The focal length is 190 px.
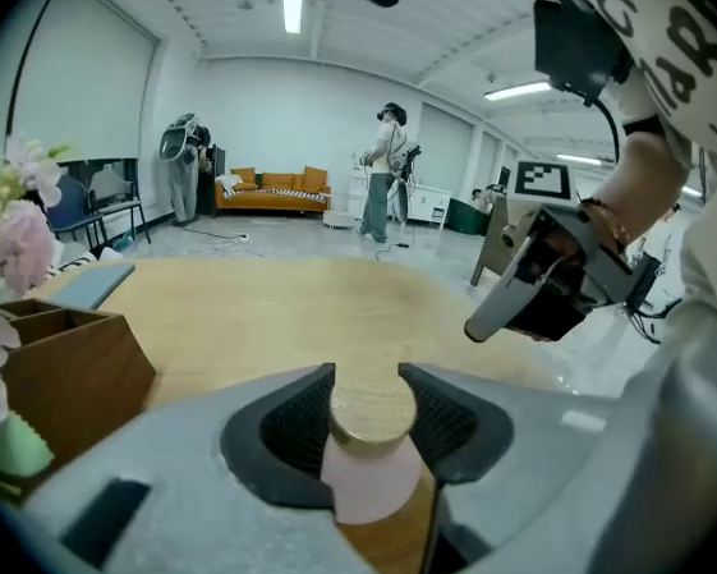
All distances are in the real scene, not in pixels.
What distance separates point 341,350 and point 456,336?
0.499 ft

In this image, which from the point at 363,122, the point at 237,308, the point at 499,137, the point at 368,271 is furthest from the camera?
the point at 499,137

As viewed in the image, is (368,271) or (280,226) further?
(280,226)

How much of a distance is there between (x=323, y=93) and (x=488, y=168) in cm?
428.2

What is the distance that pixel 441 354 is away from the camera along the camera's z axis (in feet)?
0.683

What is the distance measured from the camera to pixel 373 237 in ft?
7.260

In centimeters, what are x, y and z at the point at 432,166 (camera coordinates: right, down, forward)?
(159.2, -258.0, 349.1)

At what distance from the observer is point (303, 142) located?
2659mm

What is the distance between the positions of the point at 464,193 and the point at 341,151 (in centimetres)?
308.5

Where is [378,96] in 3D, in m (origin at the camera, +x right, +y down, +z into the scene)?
(0.328, -3.397, 2.477)

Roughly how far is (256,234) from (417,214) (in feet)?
9.249

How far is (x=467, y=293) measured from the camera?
1369 mm

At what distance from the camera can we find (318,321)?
0.240 metres

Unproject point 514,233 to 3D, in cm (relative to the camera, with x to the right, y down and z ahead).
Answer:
(16.0, -5.2, 15.7)

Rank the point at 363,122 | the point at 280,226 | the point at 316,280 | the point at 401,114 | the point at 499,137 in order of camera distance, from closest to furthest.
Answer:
the point at 316,280 < the point at 401,114 < the point at 280,226 < the point at 363,122 < the point at 499,137

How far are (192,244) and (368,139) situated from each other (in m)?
3.192

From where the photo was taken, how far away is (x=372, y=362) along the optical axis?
0.194 meters

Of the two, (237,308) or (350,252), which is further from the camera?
(350,252)

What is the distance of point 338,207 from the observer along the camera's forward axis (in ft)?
10.377

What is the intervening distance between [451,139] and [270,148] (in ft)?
12.298

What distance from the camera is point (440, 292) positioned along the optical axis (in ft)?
1.124

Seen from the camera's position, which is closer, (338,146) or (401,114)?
(401,114)

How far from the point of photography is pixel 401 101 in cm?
259.6
